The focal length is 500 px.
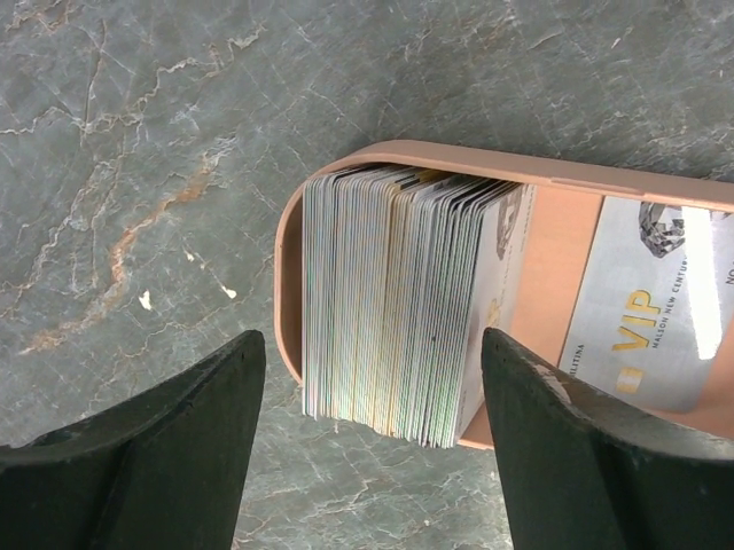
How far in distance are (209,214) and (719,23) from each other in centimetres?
19.8

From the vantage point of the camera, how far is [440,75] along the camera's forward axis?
17.5cm

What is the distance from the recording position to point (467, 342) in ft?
0.491

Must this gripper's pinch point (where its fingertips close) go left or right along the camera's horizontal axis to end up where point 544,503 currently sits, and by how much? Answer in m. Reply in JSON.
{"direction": "right", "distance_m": 0.032}

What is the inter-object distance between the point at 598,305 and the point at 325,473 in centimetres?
16.4

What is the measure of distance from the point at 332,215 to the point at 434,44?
0.077 meters

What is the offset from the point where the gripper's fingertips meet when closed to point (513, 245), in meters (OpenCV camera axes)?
(0.049, -0.029, 0.019)

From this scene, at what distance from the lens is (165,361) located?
0.853 ft

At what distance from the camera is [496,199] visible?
0.473ft

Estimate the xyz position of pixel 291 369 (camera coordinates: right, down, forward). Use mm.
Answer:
(-26, 33, 174)

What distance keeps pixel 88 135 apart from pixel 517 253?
0.189 m

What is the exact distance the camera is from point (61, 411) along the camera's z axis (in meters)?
0.296

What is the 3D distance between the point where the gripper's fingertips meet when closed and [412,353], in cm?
1.5

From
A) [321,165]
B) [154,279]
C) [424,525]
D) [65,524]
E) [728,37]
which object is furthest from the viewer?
[424,525]

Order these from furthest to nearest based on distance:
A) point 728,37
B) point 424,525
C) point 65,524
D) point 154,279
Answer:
point 424,525 → point 154,279 → point 728,37 → point 65,524

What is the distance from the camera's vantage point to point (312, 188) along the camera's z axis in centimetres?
14.2

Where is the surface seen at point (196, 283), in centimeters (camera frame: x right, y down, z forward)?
(-8.0, 0.4, 23.5)

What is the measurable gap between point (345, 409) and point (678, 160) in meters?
0.142

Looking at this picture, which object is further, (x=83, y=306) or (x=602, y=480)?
(x=83, y=306)

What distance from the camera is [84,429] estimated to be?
0.080 meters

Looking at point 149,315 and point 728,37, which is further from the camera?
point 149,315

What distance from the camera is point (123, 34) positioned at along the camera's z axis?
197mm

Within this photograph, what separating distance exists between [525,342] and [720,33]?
12.3 cm

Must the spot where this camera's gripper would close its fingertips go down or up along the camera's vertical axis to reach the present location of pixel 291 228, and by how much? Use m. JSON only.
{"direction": "up", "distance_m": 0.034}

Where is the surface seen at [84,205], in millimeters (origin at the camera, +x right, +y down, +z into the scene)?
(-132, -33, 234)

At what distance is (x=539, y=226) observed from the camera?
0.601 ft

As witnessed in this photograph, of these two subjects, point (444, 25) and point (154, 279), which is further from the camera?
point (154, 279)
